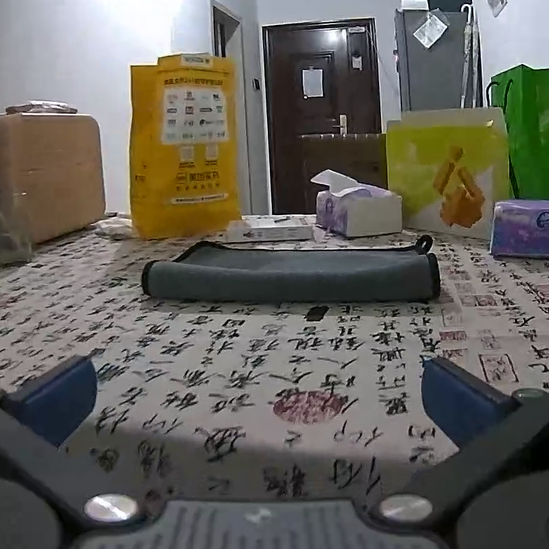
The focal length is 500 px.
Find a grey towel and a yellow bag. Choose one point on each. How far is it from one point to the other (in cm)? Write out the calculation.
Grey towel: pixel (209, 272), depth ≈ 48.7 cm
Yellow bag: pixel (183, 148), depth ≈ 80.5 cm
Difference across the image ≈ 20.1 cm
Depth difference = 80.5 − 48.7 = 31.8 cm
Total distance = √(difference across the image² + depth difference²) = √(20.1² + 31.8²) = 37.6 cm
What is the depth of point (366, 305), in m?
0.45
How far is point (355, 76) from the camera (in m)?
4.88
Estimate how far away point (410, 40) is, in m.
3.11
